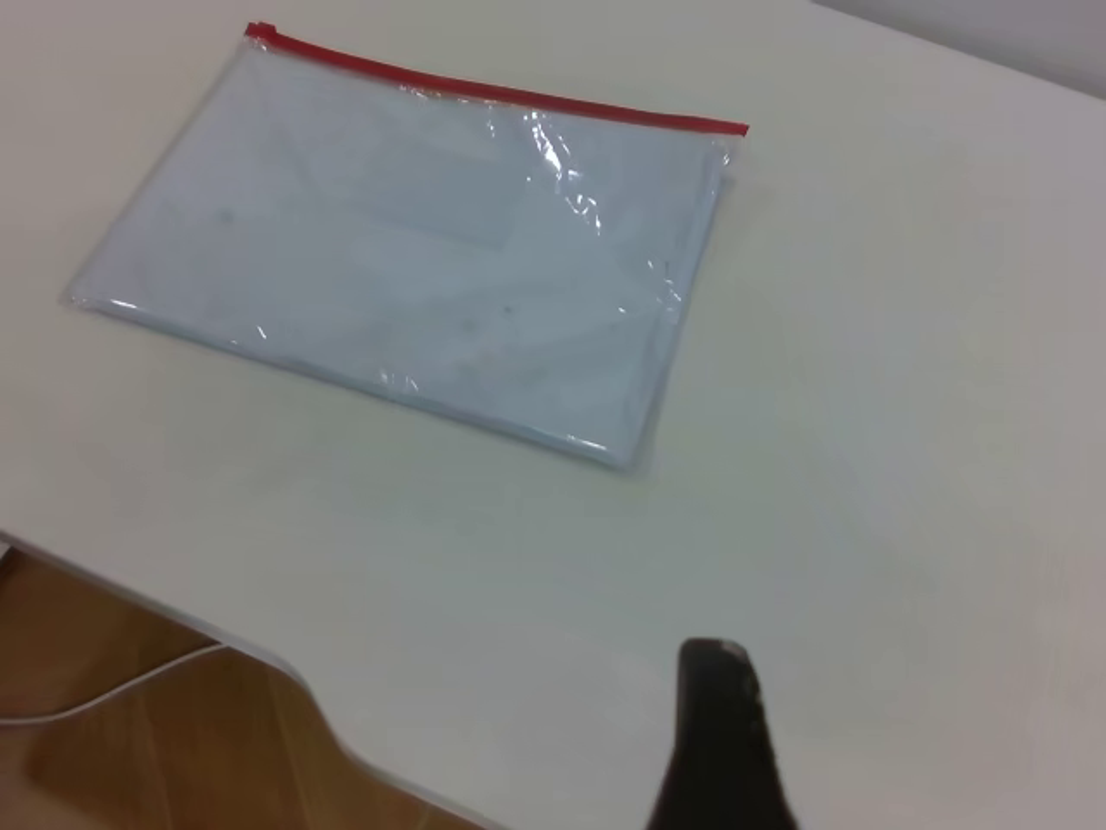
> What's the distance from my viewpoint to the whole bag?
approx. 0.602 m
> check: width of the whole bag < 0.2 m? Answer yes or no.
no
